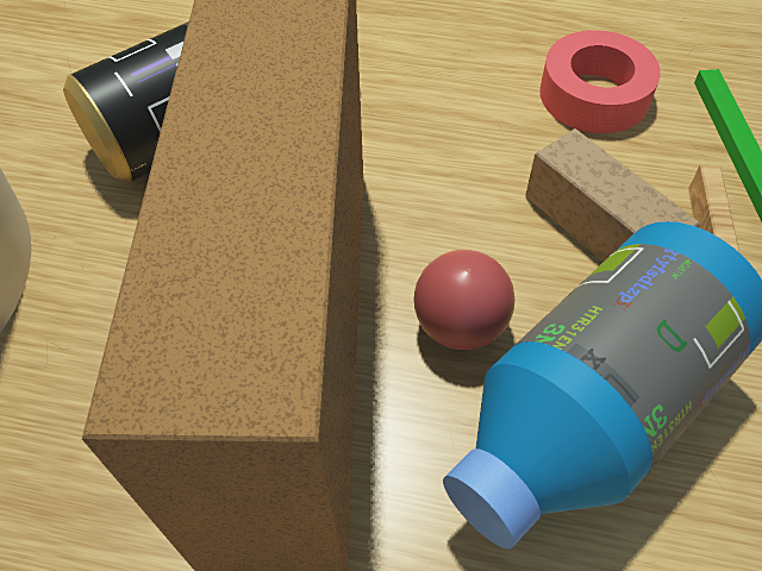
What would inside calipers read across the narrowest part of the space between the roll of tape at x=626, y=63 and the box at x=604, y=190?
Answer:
0.03 meters
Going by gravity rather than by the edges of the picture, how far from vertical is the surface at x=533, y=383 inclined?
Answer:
48°
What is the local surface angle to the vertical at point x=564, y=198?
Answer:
0°
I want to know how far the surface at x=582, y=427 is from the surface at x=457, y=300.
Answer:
0.07 meters
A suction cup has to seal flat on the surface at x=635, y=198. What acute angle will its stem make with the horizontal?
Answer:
90°
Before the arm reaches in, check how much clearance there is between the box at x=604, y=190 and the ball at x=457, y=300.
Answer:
0.05 meters
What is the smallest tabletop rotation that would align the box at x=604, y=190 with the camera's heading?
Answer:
37°
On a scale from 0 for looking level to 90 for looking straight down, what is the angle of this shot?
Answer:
56°
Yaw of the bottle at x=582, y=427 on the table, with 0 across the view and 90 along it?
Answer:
44°
